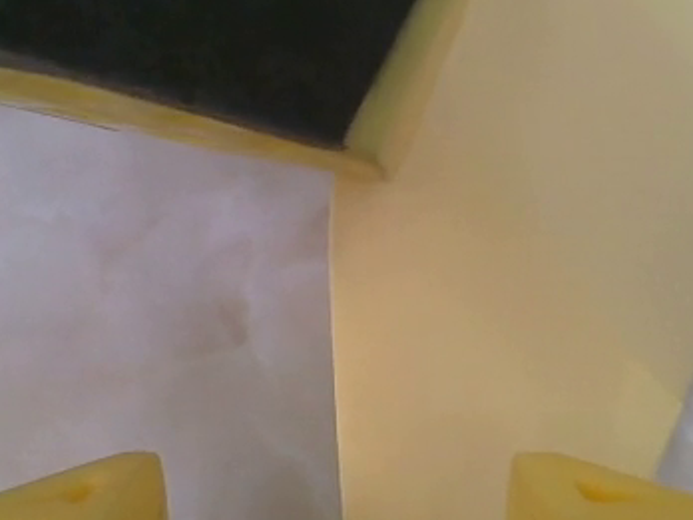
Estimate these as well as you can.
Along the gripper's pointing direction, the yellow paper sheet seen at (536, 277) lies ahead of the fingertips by 60 mm.
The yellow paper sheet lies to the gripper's right.
